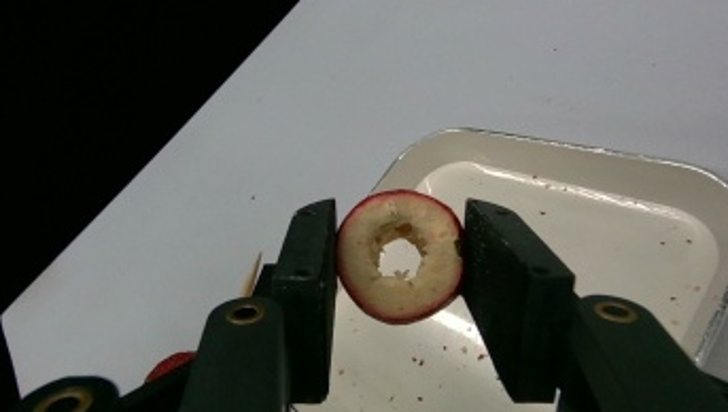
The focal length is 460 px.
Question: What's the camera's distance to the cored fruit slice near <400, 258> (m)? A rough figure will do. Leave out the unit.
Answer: 0.22

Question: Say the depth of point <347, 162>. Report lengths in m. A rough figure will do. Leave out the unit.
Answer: 0.30

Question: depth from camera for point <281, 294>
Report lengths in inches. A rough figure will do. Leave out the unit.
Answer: 3

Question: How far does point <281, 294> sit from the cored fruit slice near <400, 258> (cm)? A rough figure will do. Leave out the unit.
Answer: 16

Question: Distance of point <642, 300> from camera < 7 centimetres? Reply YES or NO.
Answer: NO

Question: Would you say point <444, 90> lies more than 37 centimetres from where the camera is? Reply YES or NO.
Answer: NO

